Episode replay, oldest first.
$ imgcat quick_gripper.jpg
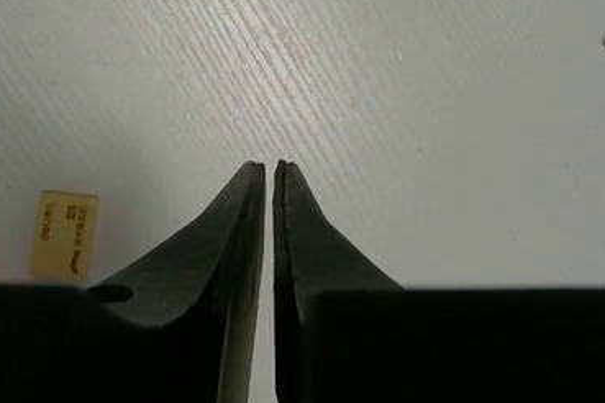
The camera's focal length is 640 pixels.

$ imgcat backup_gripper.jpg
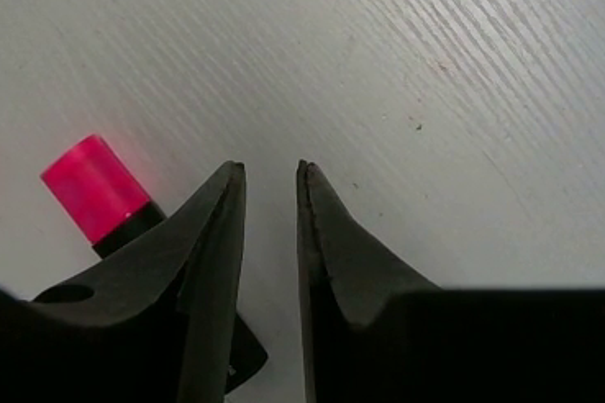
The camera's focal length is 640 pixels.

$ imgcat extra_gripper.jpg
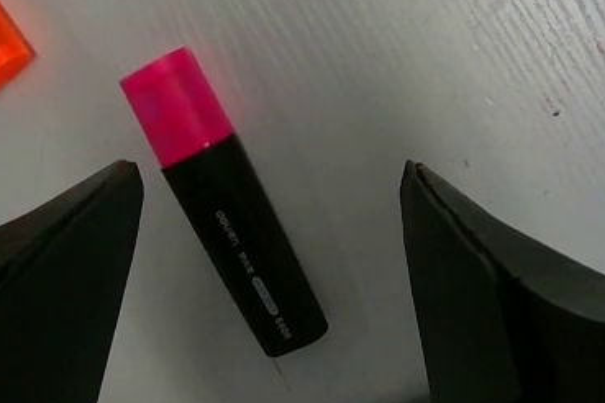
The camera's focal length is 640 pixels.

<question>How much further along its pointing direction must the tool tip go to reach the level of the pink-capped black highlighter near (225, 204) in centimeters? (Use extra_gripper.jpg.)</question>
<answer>Around 2.4 cm to go.</answer>
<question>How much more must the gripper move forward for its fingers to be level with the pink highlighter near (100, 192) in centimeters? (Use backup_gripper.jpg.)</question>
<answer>It's 3.8 cm.</answer>
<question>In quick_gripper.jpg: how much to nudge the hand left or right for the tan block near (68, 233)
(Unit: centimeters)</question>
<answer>Just about 8.5 cm left.</answer>
